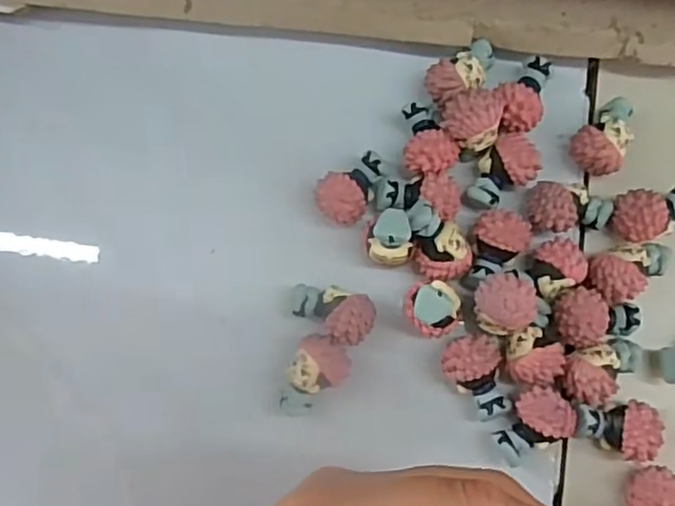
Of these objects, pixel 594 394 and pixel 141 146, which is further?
pixel 141 146

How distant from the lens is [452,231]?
226 mm

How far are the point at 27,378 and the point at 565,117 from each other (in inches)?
8.88

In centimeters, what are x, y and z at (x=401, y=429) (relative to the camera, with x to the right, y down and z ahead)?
(2.3, 6.3, 23.6)

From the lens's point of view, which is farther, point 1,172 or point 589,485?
point 1,172

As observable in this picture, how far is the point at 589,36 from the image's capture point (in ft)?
0.797

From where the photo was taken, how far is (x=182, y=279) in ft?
0.815

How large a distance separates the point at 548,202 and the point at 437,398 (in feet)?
0.263

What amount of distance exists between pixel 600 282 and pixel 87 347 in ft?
0.612

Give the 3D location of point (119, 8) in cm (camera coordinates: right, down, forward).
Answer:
(-8.4, -9.4, 25.4)

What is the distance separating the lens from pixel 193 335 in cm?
24.3

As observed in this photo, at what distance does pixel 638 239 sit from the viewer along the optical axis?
0.757 feet

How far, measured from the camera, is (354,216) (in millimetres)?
237

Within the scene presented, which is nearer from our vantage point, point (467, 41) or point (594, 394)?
point (594, 394)

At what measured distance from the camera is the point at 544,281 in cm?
22.9

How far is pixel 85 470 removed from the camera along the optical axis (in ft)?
0.777

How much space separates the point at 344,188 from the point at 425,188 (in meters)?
0.029

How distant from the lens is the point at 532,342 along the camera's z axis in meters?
0.223

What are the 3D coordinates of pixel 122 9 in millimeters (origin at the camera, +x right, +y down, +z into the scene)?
(-83, -94, 254)

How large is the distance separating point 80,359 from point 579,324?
0.586 feet

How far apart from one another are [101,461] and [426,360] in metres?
0.122
